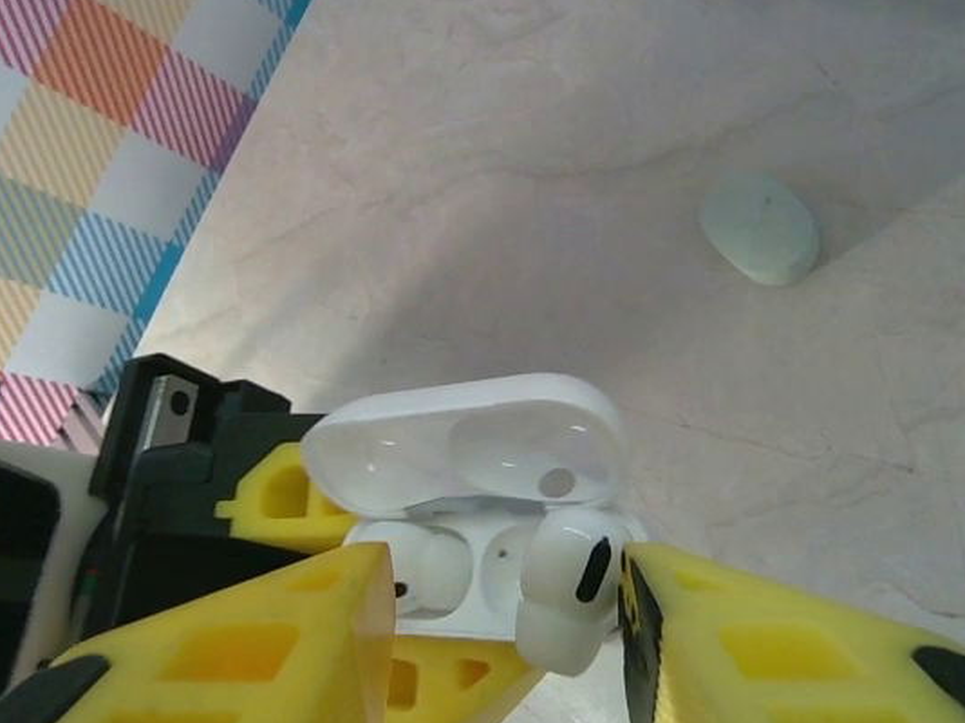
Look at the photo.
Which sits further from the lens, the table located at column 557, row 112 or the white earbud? The table
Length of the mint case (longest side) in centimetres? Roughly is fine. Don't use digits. Six centimetres
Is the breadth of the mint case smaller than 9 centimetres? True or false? True
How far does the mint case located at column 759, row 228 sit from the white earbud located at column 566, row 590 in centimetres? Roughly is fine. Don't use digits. Twenty-six centimetres
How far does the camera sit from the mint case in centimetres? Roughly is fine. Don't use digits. Thirty-three centimetres
